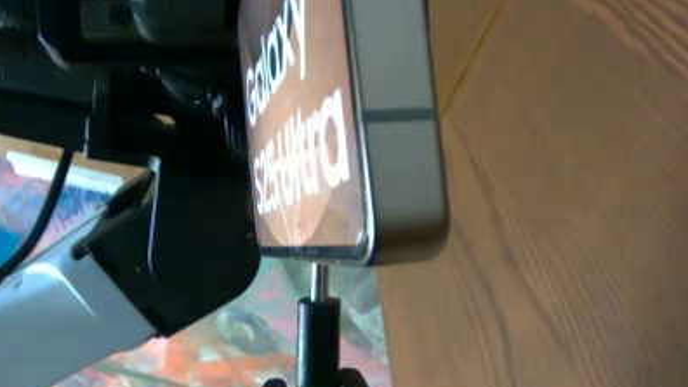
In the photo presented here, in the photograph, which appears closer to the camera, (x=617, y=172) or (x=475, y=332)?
(x=617, y=172)

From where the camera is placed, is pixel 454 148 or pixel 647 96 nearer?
pixel 647 96

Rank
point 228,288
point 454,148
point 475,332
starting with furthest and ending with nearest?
1. point 454,148
2. point 475,332
3. point 228,288

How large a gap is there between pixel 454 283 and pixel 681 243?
28.0 centimetres

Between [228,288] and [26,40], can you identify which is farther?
[228,288]

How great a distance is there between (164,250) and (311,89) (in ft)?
0.525

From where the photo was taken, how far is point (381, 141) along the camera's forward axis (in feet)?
0.202

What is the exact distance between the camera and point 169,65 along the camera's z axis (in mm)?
146

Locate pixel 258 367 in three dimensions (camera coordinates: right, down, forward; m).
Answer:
(-0.168, 0.336, 1.070)

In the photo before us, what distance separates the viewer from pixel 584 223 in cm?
43.4

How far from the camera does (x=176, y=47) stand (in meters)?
0.138

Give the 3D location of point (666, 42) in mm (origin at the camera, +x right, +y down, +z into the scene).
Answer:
(221, -104, 411)

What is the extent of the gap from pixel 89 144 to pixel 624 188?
0.350 m

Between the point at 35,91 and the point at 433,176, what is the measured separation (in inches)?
7.59

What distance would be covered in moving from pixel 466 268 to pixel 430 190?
0.547 m

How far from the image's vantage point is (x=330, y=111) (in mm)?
69

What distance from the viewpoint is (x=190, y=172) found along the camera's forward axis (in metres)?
0.220

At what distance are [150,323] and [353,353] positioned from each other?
2.839ft

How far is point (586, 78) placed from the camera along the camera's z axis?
1.595 feet

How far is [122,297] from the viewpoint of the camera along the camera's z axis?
223mm

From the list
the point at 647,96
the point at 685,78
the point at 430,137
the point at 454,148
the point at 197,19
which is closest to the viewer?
the point at 430,137

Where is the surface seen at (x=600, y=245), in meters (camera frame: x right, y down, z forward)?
(0.179, 0.037, 0.411)

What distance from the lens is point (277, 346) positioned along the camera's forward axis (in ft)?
3.411
